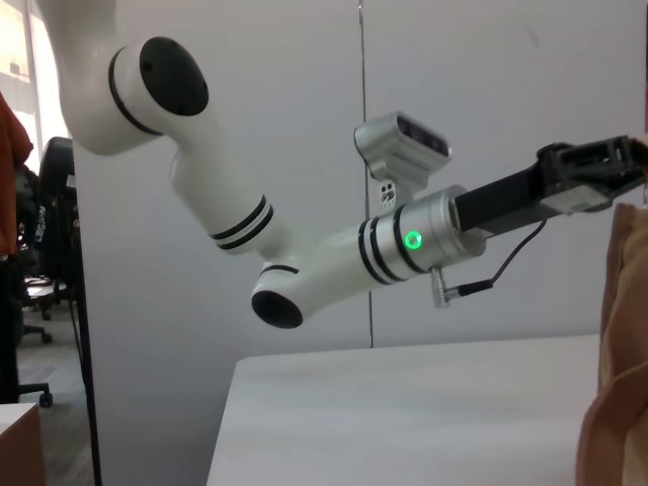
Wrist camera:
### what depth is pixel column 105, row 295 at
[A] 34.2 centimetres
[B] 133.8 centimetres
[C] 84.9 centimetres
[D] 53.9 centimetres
C

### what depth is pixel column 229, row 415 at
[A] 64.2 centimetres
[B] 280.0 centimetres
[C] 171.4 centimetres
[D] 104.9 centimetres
A

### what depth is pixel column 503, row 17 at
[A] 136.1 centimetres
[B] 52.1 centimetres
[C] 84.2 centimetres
C

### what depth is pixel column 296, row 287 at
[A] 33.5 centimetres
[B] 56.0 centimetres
B

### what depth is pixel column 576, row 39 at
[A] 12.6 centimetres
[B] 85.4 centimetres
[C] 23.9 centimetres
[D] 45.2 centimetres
B

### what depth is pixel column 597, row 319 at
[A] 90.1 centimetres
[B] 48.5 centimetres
A

